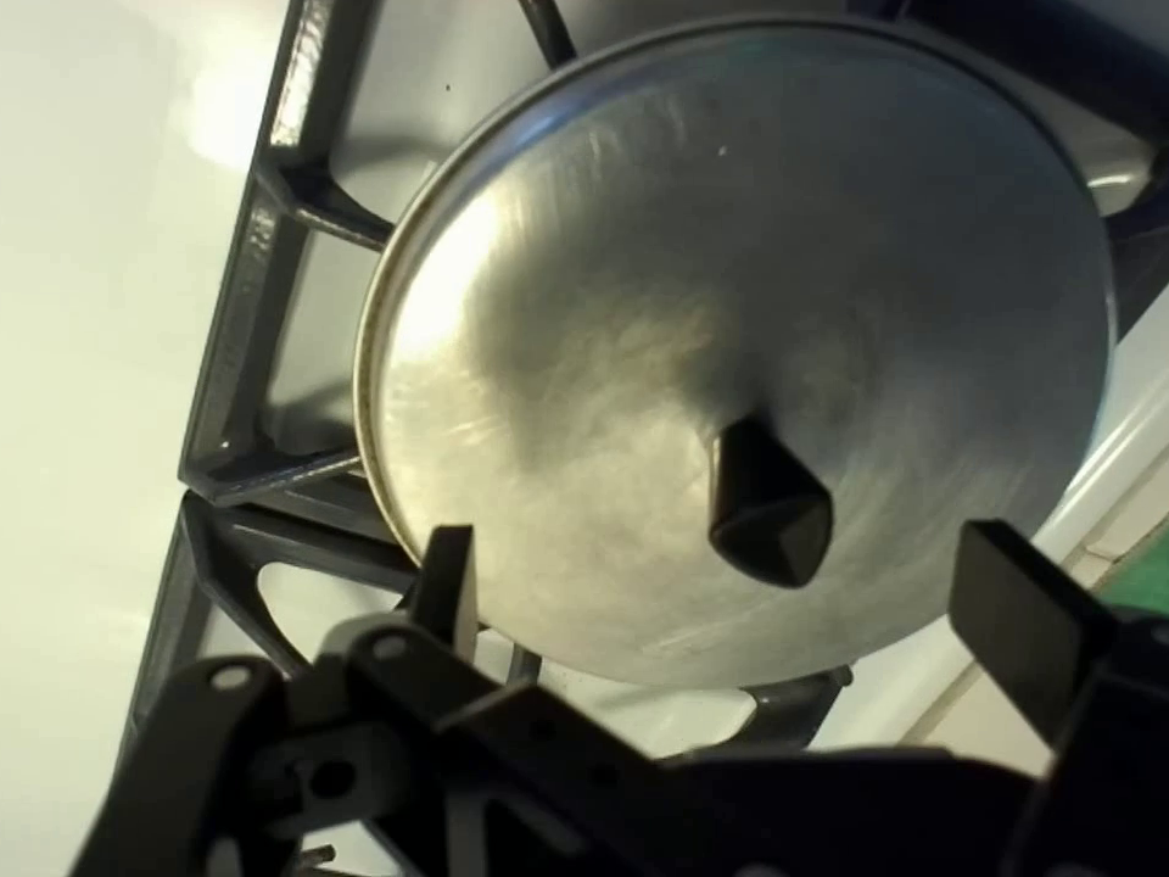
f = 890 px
Q1. Tell me how wide the black knob is.
(A) 2.4 in
(B) 1.1 in
(C) 0.5 in
(D) 5.0 in
A1. B

Q2. Can you tell how far the black knob is from the camera?
(A) 18.9 in
(B) 10.7 in
(C) 33.1 in
(D) 6.1 in
A2. D

Q3. How much distance lies between the round metal lid located at (621,305) and the black knob located at (773,498), point to point?
(A) 3.5 in
(B) 1.8 in
A3. B

